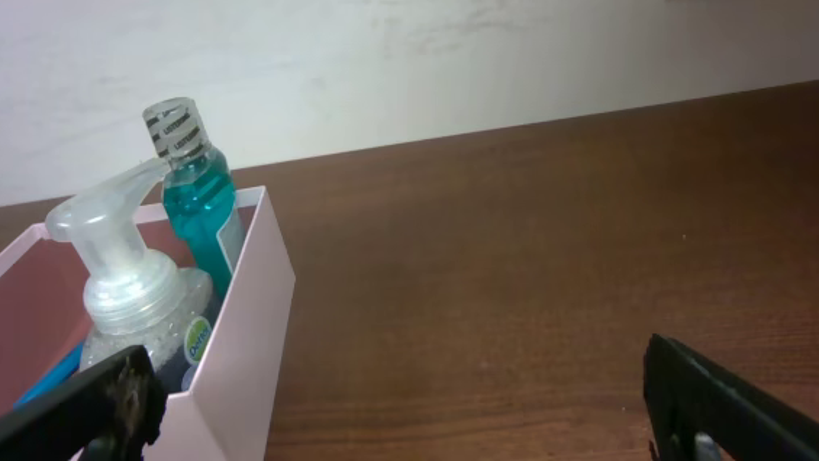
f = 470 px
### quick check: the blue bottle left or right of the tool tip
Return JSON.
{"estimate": "left"}

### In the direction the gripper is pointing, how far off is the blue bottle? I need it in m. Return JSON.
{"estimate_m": 0.192}

